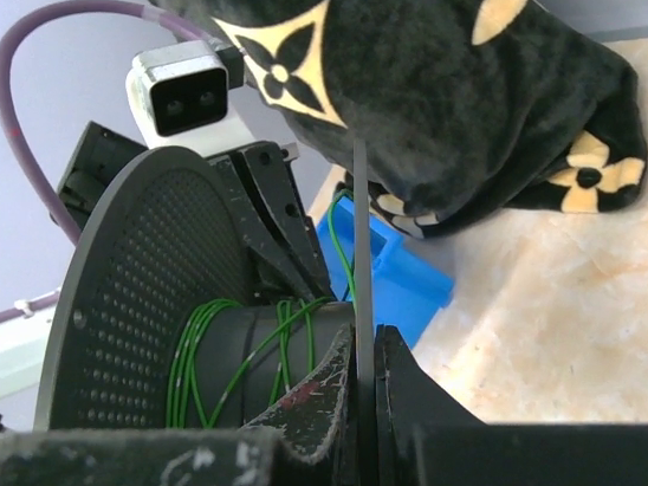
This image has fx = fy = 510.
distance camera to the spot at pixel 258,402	16.3 cm
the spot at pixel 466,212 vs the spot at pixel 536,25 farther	The spot at pixel 466,212
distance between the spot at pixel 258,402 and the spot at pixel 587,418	33.0 cm
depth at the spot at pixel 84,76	76.4 cm
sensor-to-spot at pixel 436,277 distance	54.3 cm
